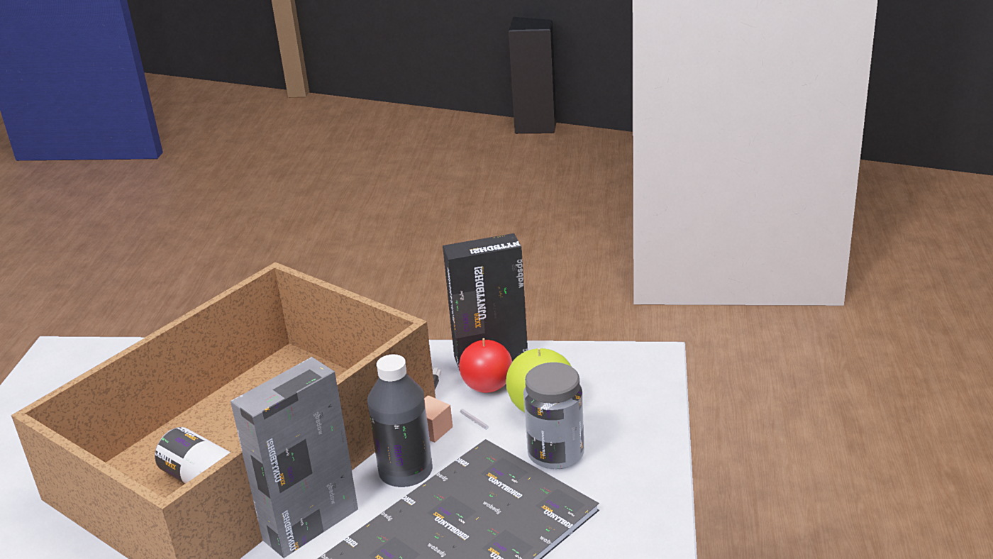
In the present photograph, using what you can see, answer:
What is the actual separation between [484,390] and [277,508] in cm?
32.5

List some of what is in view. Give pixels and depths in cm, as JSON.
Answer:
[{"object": "jar", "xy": [554, 416], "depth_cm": 120.8}]

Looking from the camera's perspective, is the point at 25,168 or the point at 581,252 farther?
the point at 25,168

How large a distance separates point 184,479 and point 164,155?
9.781 feet

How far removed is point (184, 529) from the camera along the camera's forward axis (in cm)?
109.0

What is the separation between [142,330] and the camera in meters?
3.024

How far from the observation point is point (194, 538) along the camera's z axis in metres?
1.105

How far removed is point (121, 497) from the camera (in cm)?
111.1

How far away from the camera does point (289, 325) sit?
1480 mm

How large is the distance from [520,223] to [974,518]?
160.0 centimetres

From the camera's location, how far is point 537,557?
1134mm

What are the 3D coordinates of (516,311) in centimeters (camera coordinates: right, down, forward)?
(2.4, 3.9, 139.9)

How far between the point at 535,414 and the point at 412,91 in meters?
3.161

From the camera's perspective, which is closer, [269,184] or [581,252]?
[581,252]

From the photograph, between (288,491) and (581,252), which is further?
(581,252)

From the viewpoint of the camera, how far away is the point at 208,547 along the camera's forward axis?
1.123 meters

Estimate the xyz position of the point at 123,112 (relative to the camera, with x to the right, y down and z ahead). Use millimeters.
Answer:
(-1291, -578, 3906)

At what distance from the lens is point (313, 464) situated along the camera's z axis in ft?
3.757
